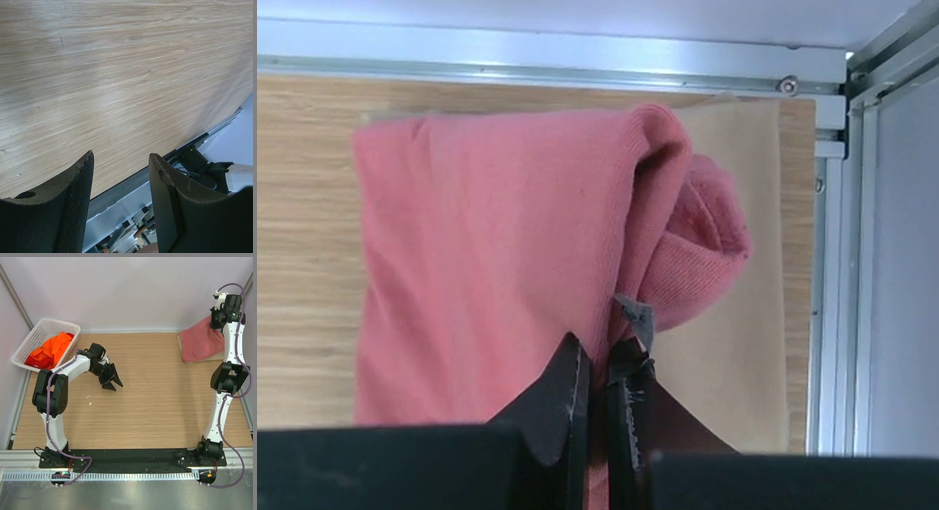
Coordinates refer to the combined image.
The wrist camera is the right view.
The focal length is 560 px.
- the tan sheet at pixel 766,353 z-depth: 12in.
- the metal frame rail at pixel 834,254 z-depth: 14in.
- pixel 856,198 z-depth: 14in.
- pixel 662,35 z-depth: 14in.
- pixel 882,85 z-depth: 13in.
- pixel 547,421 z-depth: 3in.
